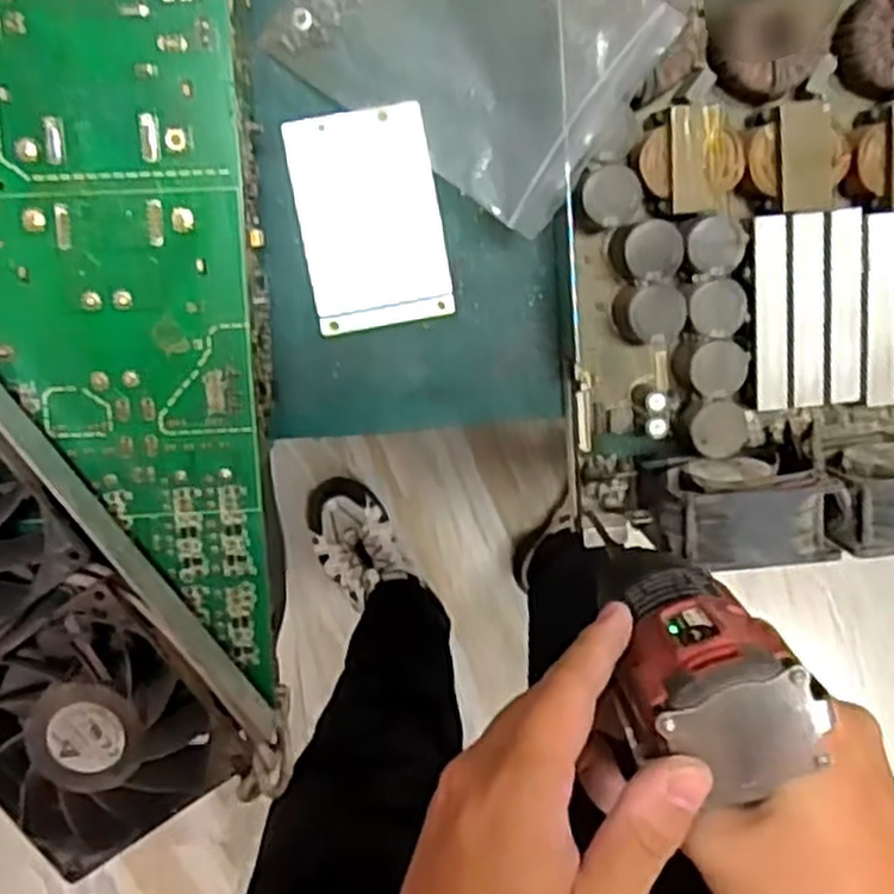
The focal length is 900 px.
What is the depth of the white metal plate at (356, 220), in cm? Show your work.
Opposite edges: (349, 111), (389, 326)
Actual size ≈ 11.4 cm
Size in the image = √((389 − 349)² + (326 − 111)²) = 219 px
Distance from the camera = focal length × actual size ÷ size in the image = 900 × 11.4 ÷ 219 = 46.8 cm
